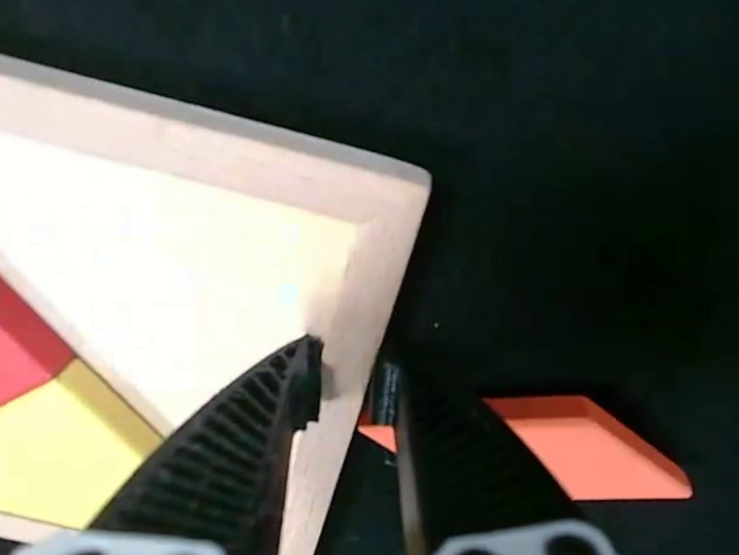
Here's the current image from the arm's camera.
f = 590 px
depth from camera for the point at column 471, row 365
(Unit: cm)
Around 12.8 cm.
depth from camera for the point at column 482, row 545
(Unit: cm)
Around 7.7 cm.
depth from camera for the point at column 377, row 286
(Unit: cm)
Around 11.2 cm.
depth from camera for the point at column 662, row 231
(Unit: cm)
Around 10.9 cm.
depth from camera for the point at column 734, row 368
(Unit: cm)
Around 12.4 cm.
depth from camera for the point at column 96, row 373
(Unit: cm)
Around 13.6 cm.
